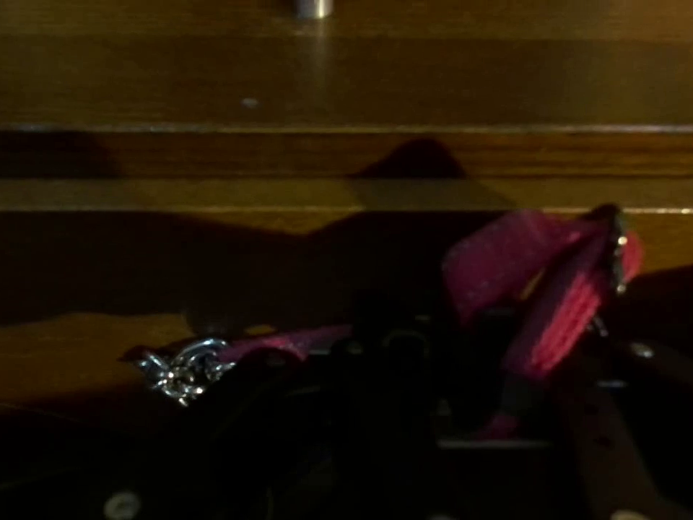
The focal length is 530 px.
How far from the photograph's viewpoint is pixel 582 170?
0.478ft

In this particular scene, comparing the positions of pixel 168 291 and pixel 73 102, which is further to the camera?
pixel 168 291

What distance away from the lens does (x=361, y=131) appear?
0.434 feet

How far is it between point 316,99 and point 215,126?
28mm

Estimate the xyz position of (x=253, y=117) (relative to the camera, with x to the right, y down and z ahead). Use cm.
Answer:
(-2.3, -3.6, 13.2)

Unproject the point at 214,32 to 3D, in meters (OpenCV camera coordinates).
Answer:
(-0.039, -0.068, 0.156)

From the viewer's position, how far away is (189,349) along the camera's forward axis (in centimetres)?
17.6

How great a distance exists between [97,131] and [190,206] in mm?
29

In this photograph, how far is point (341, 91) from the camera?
0.141 meters

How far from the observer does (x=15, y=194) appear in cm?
13.4

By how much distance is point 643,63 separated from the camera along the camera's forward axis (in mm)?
156

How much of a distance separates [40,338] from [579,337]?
0.542 feet

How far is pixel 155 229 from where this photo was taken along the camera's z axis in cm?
13.9

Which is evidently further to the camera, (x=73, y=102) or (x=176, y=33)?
(x=176, y=33)

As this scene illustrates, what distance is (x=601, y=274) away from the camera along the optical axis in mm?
120

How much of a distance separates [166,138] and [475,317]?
89mm
